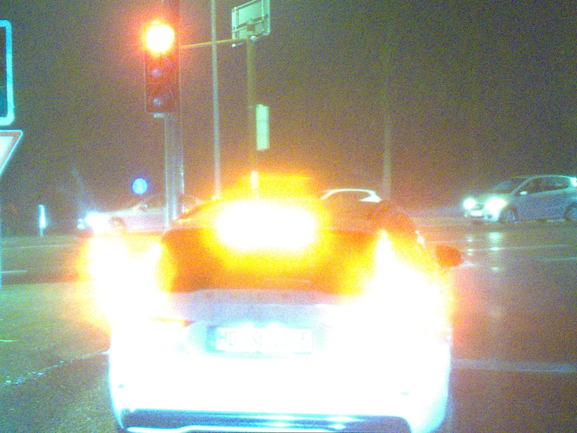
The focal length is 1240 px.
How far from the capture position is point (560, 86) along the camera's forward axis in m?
56.4

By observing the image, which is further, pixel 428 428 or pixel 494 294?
pixel 494 294

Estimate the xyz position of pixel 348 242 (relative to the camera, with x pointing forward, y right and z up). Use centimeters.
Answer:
(612, 30, -13)

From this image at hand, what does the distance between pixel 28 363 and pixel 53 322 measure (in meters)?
2.69

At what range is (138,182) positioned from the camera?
168 feet

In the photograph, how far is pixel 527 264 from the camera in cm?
2179

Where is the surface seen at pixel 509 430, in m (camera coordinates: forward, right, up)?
(7.93, 1.41, -1.36)

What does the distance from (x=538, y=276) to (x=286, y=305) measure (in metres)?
14.0

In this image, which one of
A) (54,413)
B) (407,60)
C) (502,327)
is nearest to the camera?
(54,413)

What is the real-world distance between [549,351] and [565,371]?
4.05 feet

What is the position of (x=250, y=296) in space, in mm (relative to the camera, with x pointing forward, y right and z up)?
(6072, -184, -389)

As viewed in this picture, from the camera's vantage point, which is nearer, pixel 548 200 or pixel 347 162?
pixel 548 200

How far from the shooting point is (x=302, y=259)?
6057 millimetres

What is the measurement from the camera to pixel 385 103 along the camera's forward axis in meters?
50.5

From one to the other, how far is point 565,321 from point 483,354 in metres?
2.66

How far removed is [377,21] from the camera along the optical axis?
52416 mm

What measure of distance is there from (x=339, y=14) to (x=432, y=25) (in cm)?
398

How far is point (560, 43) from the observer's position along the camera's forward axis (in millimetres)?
56915

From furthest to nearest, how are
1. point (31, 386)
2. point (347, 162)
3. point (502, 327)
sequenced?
point (347, 162) > point (502, 327) > point (31, 386)

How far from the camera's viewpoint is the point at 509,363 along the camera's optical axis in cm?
1079

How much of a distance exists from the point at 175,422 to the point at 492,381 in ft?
14.3

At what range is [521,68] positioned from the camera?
66439 millimetres

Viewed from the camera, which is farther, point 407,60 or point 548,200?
point 407,60
